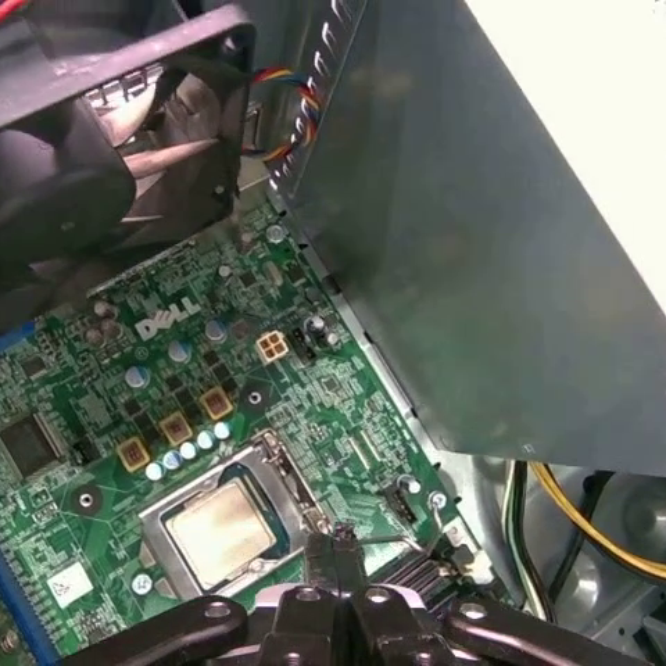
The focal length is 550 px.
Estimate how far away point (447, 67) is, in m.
0.12
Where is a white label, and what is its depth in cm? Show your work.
Position in the image: (70, 583)
Endpoints: (54, 595), (87, 574)
Size in the image = √((87 − 54)² + (595 − 574)²) = 39 px
Physical size ≈ 1.4 cm
Depth = focal length × physical size / size in the image = 550 × 1.4 / 39 = 19.7 cm
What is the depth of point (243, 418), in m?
0.22
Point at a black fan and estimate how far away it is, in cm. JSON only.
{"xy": [9, 194], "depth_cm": 11.1}
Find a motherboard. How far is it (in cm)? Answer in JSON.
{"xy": [138, 454], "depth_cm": 20.8}
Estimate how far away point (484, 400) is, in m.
0.18
